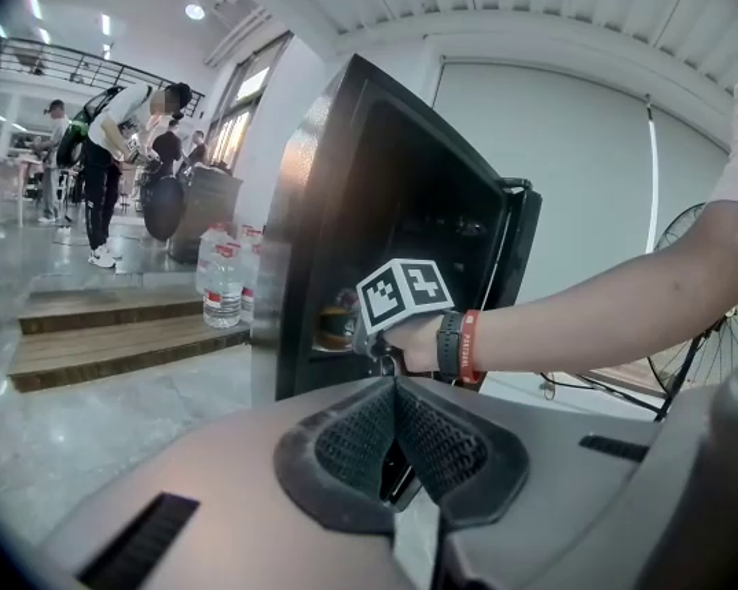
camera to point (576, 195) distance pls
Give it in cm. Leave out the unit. 90.8
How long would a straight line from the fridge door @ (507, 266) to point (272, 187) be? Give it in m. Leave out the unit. 2.335
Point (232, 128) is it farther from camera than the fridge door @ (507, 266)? Yes.
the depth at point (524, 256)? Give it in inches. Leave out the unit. 13.6
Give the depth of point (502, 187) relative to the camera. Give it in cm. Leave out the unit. 32.2
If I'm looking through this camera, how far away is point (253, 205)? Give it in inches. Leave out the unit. 85.7
